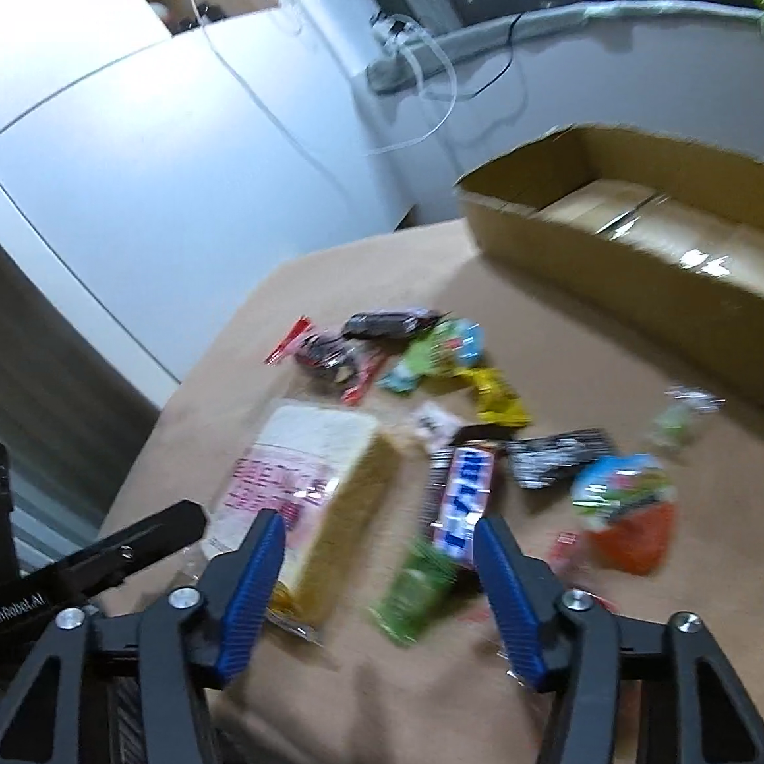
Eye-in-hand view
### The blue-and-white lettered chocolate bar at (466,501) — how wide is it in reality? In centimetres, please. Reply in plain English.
The blue-and-white lettered chocolate bar at (466,501) is roughly 1.9 cm across.

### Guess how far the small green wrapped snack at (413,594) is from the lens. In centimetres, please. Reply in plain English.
In camera coordinates, the small green wrapped snack at (413,594) has a depth of 15.3 cm.

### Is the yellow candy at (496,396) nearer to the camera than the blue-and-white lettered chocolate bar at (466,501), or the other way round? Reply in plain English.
Looking at the blue-and-white lettered chocolate bar at (466,501) and the yellow candy at (496,396), what sits nearer the lens is the blue-and-white lettered chocolate bar.

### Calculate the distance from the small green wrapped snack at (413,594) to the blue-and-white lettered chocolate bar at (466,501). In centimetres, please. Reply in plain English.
A string stretched from the small green wrapped snack at (413,594) to the blue-and-white lettered chocolate bar at (466,501) would measure 4.4 cm.

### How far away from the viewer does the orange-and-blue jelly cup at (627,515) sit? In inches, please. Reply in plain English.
The range from the camera to the orange-and-blue jelly cup at (627,515) is 5.0 in.

